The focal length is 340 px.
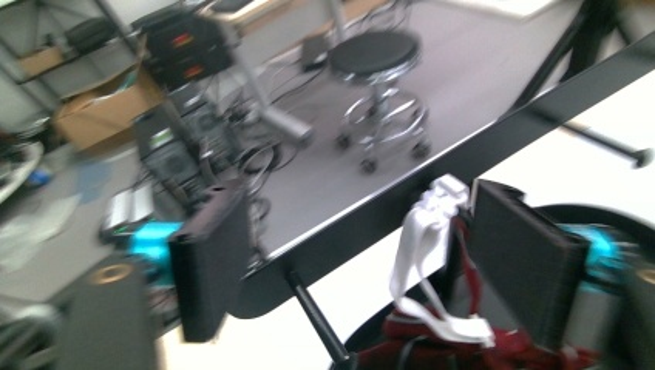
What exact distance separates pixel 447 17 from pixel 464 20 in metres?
0.147

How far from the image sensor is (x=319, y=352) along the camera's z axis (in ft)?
0.938

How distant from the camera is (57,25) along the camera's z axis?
240.0 centimetres

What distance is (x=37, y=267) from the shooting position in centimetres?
158.9

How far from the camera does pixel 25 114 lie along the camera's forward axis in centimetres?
236.6

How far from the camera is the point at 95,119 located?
2.025 metres

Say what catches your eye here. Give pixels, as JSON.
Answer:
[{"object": "white strap", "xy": [420, 238]}]

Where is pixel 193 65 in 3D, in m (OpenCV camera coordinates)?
(-0.998, -0.900, 2.517)

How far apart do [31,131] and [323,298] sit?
110.37 inches

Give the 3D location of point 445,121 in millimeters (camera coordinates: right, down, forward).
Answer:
(524, -277, 1461)

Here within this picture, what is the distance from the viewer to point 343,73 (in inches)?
43.52

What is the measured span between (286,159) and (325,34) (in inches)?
53.42

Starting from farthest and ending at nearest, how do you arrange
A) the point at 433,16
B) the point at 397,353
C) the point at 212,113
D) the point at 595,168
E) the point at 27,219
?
the point at 433,16 → the point at 27,219 → the point at 212,113 → the point at 595,168 → the point at 397,353

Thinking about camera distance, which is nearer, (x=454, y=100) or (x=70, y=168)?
(x=454, y=100)

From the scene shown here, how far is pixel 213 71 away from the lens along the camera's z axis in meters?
2.605

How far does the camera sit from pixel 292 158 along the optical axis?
1.579m

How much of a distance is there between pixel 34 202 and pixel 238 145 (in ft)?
4.739

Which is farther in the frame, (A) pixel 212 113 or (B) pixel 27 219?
(B) pixel 27 219
